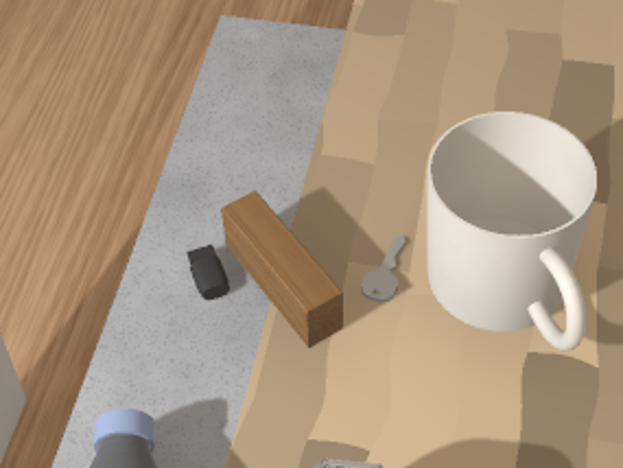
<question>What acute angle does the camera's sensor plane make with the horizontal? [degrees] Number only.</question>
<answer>39</answer>
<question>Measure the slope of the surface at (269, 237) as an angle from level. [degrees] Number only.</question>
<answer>0</answer>
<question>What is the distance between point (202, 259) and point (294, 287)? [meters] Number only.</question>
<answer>0.072</answer>
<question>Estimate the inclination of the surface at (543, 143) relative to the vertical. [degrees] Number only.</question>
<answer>2</answer>
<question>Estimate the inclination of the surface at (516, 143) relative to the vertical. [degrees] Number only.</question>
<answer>2</answer>
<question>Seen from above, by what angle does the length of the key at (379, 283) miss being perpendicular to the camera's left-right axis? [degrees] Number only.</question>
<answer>24</answer>
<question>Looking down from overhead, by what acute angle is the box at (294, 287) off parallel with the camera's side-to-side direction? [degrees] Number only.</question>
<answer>56</answer>
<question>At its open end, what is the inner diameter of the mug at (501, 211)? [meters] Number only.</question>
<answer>0.087</answer>
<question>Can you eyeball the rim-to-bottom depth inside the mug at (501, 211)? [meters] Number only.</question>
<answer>0.087</answer>
